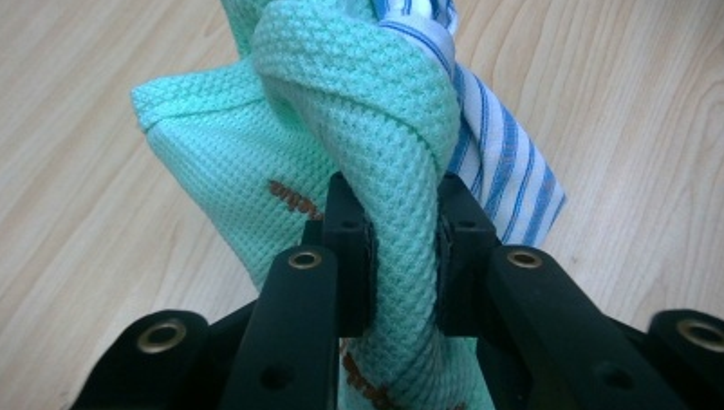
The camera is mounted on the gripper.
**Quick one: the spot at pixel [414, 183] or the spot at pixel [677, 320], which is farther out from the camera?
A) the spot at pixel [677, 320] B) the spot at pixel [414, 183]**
B

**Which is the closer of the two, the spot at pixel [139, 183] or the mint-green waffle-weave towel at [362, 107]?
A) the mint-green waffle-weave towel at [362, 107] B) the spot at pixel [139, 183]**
A

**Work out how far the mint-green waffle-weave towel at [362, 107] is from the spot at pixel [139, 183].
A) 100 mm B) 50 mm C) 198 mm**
C

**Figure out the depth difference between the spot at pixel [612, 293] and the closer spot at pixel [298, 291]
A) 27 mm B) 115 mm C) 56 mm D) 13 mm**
B

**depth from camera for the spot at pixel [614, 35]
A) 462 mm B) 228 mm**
B

